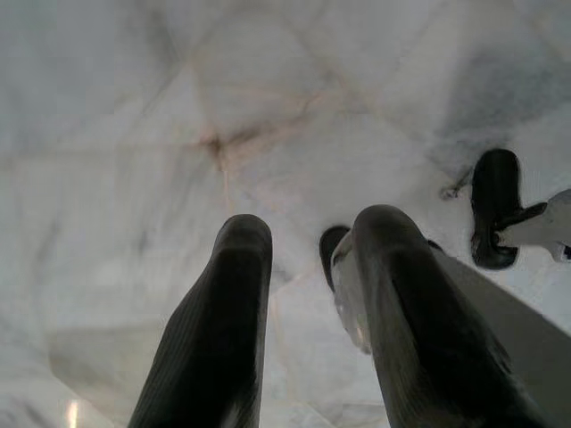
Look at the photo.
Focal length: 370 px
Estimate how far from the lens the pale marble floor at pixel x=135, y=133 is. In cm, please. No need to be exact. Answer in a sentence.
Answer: The distance from the camera to the pale marble floor at pixel x=135, y=133 is 62 centimetres.
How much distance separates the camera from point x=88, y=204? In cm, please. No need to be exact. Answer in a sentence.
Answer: Relative to the camera, point x=88, y=204 sits at a depth of 64 centimetres.
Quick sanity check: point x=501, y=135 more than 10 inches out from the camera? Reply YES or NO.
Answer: YES.
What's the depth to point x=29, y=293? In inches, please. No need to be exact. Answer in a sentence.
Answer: The camera is separated from point x=29, y=293 by 26 inches.
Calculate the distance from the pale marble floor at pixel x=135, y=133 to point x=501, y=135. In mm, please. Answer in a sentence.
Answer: The straight-line distance between the pale marble floor at pixel x=135, y=133 and point x=501, y=135 is 614 millimetres.
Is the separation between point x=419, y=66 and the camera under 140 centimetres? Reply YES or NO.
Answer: YES.
